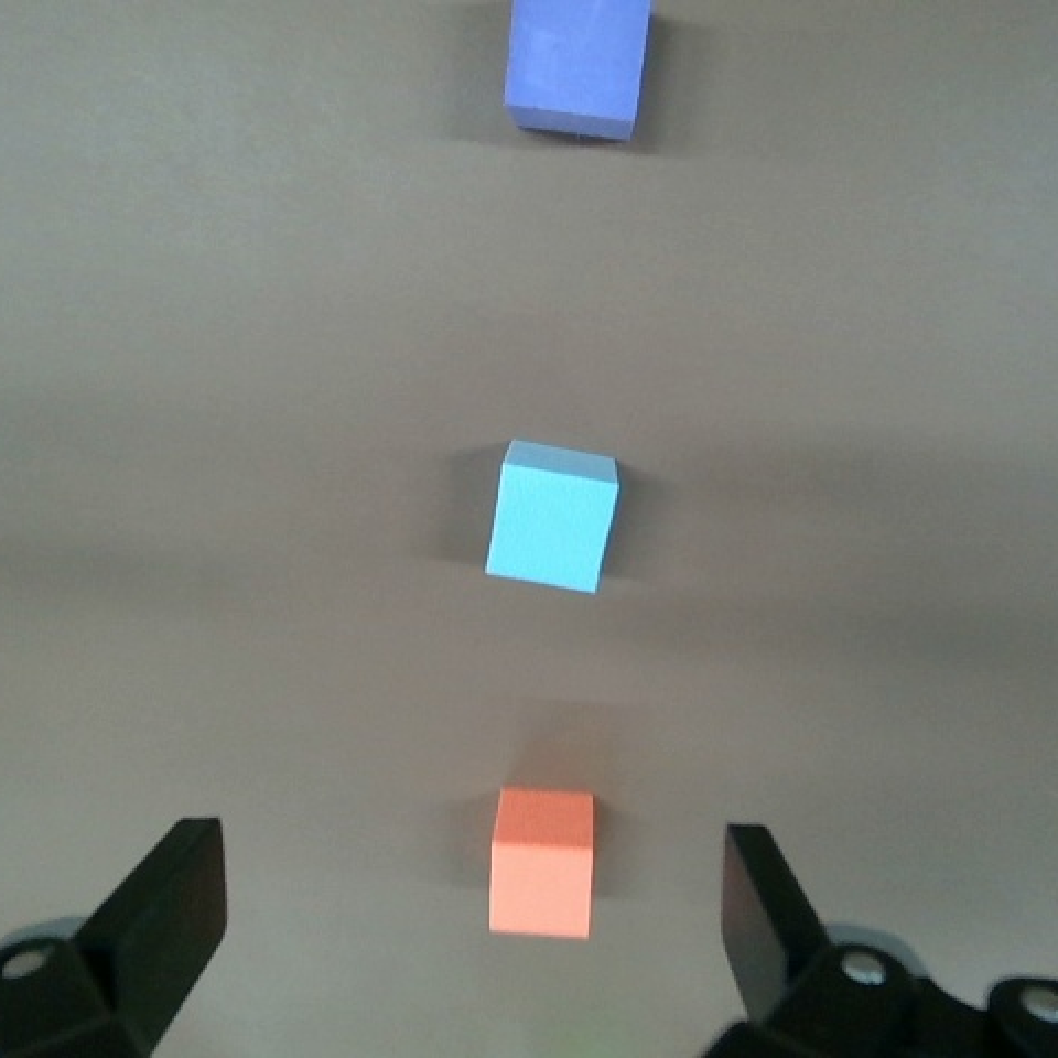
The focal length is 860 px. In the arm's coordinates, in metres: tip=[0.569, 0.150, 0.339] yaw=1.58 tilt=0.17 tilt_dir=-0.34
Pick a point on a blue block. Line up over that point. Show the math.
Blue block: at (556, 505)
Going straight down, the gripper lands at: (543, 502)
Error right in the image: about 0.007 m
Error up in the image: about -0.002 m
Image right, in the arm's axes = (cos(yaw), sin(yaw)) = (cos(1.58), sin(1.58)) = (-0.009, 1.000)
Image up, in the arm's axes = (-sin(yaw), cos(yaw)) = (-1.000, -0.009)
Move = error right * image right + error up * image up = 0.007 * (-0.009, 1.000) + (-0.002) * (-1.000, -0.009) = (0.002, 0.007) m
Goal = tip + move = (0.569, 0.150) + (0.002, 0.007) = (0.571, 0.157) m
Length of the move = sqrt(0.002^2 + 0.007^2) = 0.007 m
Already lined up (within 0.02 m)? 0.007 < 0.02, so yes
